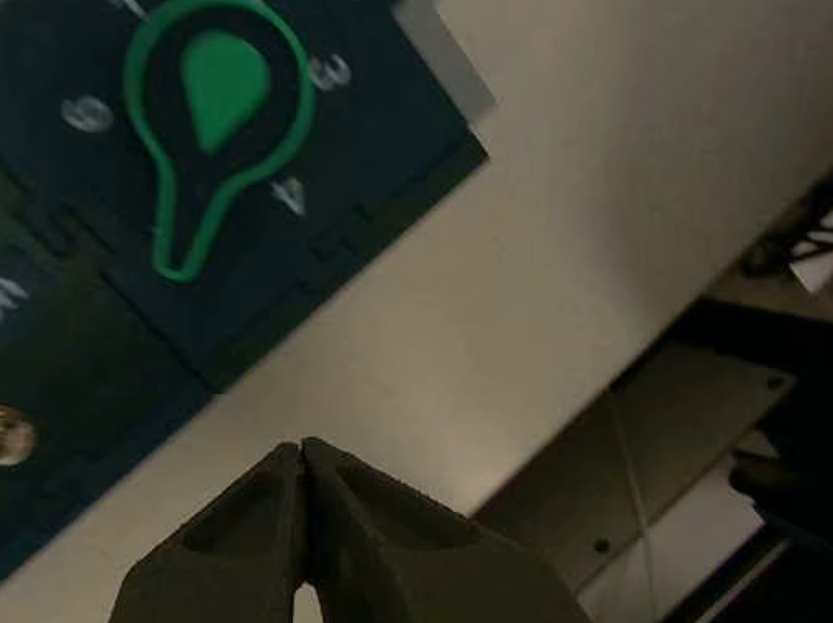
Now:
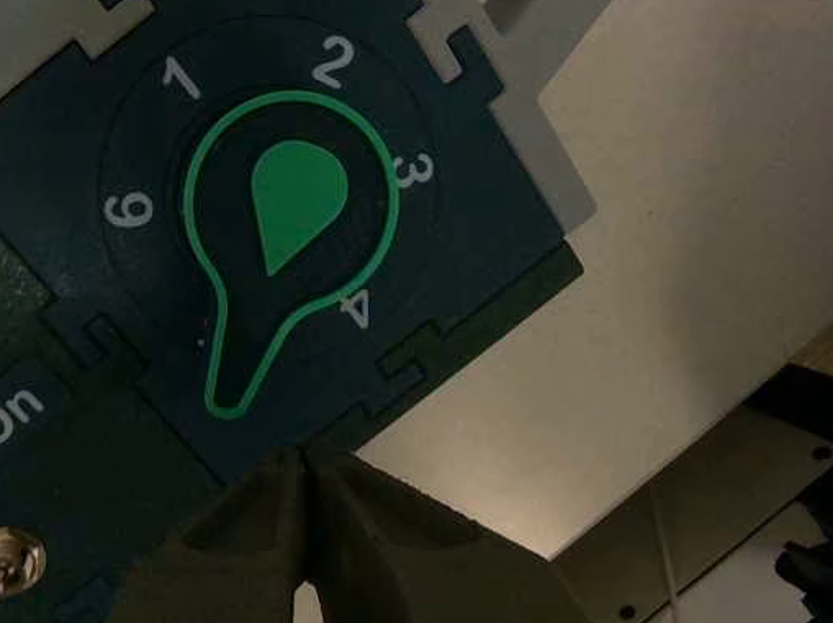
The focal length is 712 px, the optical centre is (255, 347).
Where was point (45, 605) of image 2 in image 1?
[33, 482]
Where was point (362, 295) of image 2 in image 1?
[295, 184]
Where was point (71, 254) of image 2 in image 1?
[37, 154]
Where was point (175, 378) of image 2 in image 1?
[135, 263]
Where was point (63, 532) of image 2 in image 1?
[45, 411]
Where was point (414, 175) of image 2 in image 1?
[331, 75]
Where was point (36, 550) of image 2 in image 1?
[22, 424]
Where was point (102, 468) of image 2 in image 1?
[75, 347]
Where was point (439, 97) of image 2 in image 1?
[348, 6]
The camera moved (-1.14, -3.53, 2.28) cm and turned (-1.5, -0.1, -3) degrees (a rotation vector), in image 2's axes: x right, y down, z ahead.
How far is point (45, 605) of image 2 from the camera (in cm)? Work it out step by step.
Match in image 1: (33, 482)
Lens distortion: small
Without the rotation = (33, 482) rotated by (1.5, 0.1, 3) degrees = (29, 451)
Parallax in y = 451 − 605 = -154 px
Pixels from centre = 451 − 347 = 104 px
Depth = (focal length × move down − pixels from centre × move ahead) / parallax = (712 × (-3.53) − 104 × 2.28) / (-154) = (-2513.36 − 237.12) / (-154) = -2750.48 / (-154) = 17.9 cm
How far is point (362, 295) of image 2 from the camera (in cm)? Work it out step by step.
Match in image 1: (295, 184)
Lens distortion: small
Without the rotation = (295, 184) rotated by (1.5, 0.1, 3) degrees = (306, 167)
Parallax in y = 167 − 295 = -128 px
Pixels from centre = 167 − 347 = -180 px
Depth = (focal length × move down − pixels from centre × move ahead) / parallax = (712 × (-3.53) − (-180) × 2.28) / (-128) = (-2513.36 − (-410.4)) / (-128) = -2102.96 / (-128) = 16.4 cm
